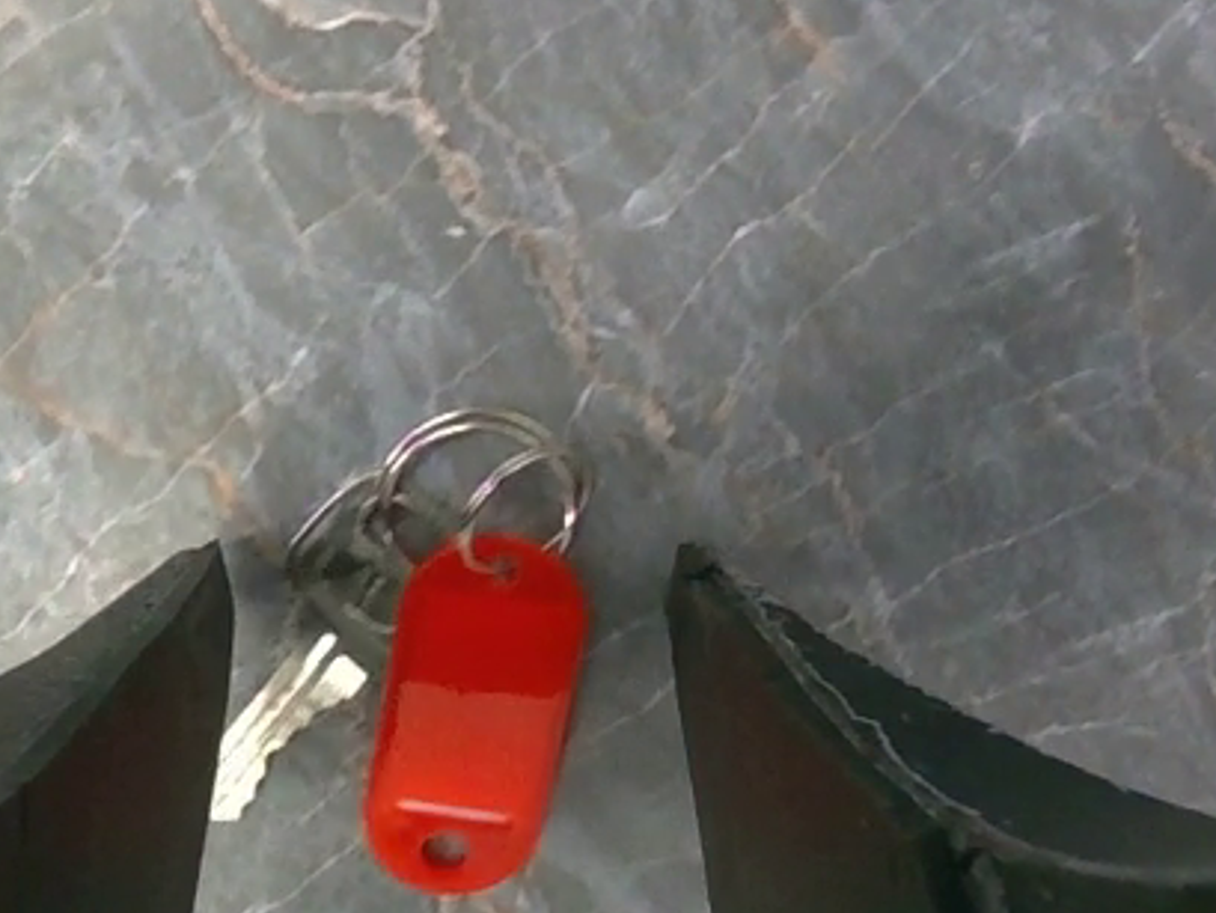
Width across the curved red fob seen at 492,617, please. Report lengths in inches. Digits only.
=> 0.8
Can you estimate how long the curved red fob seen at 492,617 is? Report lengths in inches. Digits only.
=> 1.7
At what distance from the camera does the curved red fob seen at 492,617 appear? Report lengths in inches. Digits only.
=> 5.7
